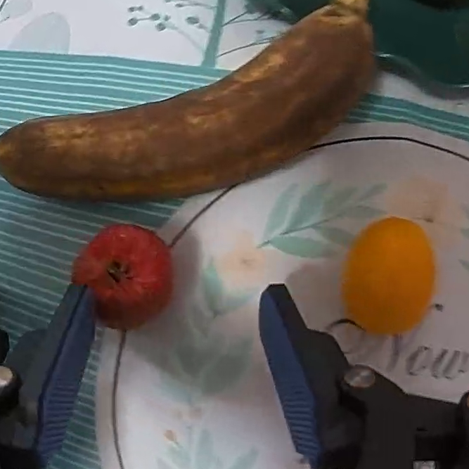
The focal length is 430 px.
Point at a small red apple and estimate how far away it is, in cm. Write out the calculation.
Pixel: (125, 274)
Endpoints: (97, 233), (158, 314)
Size in the image = √((158 − 97)² + (314 − 233)²) = 101 px
Physical size ≈ 3.2 cm
Distance = focal length × physical size / size in the image = 430 × 3.2 / 101 = 13.6 cm
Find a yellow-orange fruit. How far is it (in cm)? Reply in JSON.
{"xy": [388, 274], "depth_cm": 11.3}
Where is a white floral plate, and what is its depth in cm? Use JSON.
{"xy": [245, 437], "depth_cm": 12.6}
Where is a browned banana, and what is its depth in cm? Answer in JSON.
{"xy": [195, 135], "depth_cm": 13.2}
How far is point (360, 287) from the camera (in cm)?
11.8
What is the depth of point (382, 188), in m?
0.15
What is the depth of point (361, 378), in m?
0.07
